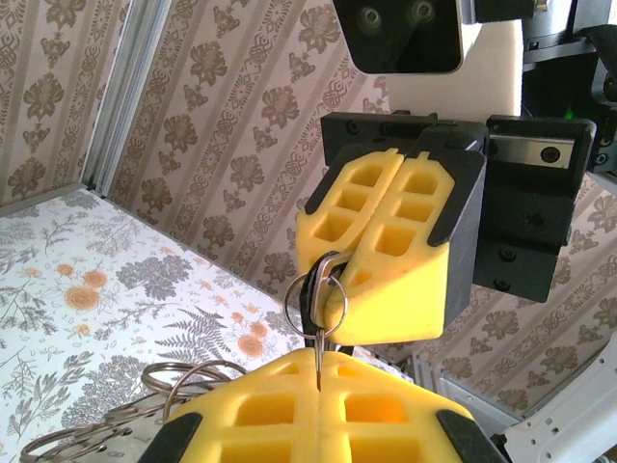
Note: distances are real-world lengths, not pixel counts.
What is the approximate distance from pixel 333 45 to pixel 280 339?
477mm

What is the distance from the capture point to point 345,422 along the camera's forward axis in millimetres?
62

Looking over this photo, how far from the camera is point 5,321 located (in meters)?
0.410

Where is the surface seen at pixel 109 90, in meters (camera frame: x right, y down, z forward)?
(-0.351, -0.246, 0.645)

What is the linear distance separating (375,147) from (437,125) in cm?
2.3

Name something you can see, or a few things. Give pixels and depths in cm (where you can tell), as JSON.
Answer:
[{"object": "keyring", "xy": [167, 388]}, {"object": "key", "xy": [323, 282], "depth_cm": 9.9}, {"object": "small split ring", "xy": [310, 307]}]

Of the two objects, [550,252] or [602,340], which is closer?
[550,252]

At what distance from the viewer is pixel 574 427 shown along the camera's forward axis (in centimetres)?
38.5

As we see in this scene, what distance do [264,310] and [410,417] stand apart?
1.994ft

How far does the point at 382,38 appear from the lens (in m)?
0.126

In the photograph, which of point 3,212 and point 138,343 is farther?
point 3,212

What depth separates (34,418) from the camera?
352mm

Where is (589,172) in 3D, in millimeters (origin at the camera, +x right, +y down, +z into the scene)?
(150, -32, 200)

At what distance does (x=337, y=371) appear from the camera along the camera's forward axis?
0.080 metres

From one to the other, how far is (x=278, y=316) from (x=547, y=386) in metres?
0.570

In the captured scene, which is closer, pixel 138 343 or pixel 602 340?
pixel 138 343

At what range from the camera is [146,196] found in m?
0.746

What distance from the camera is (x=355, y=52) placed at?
136mm
